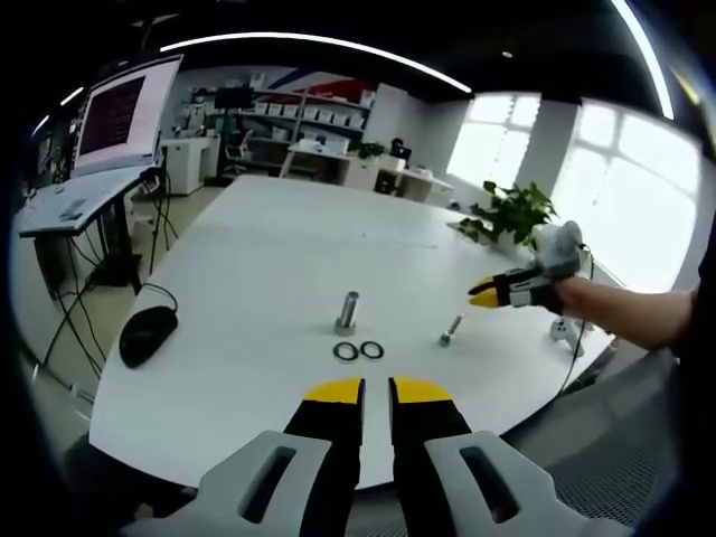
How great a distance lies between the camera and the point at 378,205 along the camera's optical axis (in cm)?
101.7

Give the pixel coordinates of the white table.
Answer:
(269, 257)

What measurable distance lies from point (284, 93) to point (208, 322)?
5.665 meters

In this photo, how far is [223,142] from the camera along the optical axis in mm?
2844

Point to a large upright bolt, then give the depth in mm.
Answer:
[347,312], 328 mm

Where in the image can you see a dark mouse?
[147, 332]

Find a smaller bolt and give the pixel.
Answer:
(450, 330)

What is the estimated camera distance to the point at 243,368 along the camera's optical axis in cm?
24.1

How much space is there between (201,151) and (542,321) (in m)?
4.262

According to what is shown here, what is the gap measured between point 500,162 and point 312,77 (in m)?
4.419

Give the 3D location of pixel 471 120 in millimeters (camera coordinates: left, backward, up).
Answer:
(-1784, -3343, 2740)

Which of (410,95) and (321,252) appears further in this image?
(410,95)

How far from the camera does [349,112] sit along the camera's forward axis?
175.82 inches

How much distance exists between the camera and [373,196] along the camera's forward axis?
3.760ft

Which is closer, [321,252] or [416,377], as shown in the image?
[416,377]

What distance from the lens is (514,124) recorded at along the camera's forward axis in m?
2.458

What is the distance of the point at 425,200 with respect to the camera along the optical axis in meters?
3.332

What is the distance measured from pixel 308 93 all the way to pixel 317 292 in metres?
5.579

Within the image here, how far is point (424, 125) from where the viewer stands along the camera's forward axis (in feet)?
16.070

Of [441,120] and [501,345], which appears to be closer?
[501,345]

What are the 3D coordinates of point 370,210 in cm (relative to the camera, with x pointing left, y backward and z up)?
(0.6, -91.0, 24.3)
